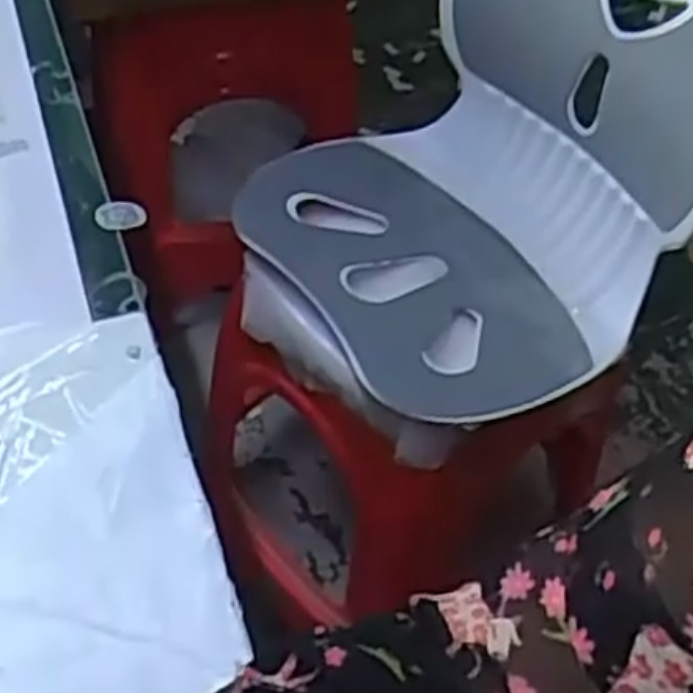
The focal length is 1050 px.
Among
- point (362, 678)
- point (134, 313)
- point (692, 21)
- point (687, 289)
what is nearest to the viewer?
point (362, 678)

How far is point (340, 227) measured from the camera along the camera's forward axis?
0.934m

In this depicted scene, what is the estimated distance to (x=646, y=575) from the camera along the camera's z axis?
30.5 centimetres

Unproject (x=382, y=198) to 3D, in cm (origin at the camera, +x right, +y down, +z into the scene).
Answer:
(3.3, -13.7, 96.9)

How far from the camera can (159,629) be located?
41.2 centimetres

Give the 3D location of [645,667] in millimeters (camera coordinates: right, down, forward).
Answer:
(85, 91, 308)

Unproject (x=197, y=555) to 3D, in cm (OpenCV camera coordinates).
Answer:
(-6.1, 8.5, 43.5)

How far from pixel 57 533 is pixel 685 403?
1.163 m

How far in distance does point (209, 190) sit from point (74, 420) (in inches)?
41.71

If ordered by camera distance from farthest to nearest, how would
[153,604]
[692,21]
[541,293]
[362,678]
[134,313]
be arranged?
1. [541,293]
2. [692,21]
3. [134,313]
4. [153,604]
5. [362,678]

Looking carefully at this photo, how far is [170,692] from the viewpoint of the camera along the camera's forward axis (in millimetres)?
393

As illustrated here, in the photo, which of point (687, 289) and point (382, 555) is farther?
point (687, 289)

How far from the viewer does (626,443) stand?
4.558 feet

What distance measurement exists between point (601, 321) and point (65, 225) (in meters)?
0.480

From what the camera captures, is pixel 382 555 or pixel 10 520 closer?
pixel 10 520

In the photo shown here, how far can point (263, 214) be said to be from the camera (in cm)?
90.4

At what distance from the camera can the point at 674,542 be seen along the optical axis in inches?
11.79

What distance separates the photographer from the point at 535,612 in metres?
0.335

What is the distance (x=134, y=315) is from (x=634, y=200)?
495 mm

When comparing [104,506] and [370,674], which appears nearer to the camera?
[370,674]

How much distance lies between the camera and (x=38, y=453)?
463mm

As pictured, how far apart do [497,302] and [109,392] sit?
1.546 ft

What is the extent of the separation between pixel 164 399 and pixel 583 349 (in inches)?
18.10
